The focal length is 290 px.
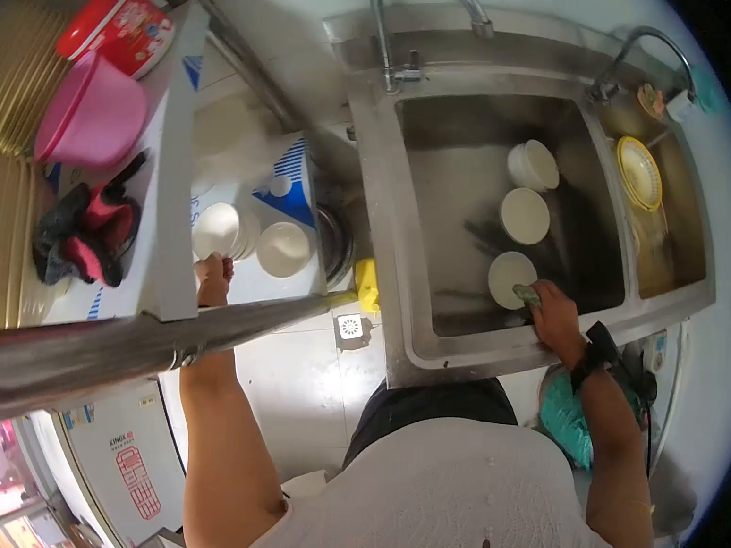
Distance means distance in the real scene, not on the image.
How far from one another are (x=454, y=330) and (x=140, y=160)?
1.605 ft

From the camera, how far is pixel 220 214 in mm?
517

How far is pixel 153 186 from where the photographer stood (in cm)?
17.5

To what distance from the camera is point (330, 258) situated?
2.997 feet

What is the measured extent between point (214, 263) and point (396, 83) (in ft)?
1.52

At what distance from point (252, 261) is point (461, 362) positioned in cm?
44.2

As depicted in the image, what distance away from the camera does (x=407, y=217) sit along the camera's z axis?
440 mm

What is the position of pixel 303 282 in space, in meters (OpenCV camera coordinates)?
(-0.131, 0.017, 0.608)

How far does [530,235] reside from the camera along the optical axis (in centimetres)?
57.2

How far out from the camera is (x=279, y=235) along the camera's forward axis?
58.1 centimetres

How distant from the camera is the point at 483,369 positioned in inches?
16.29

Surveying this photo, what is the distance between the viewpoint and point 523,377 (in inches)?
51.30

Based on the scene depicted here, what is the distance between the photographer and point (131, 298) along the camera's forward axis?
6.80 inches

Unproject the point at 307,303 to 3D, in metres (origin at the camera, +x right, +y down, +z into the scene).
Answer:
(-0.095, 0.048, 0.472)

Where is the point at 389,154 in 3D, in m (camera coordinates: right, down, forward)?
(0.045, -0.196, 0.449)
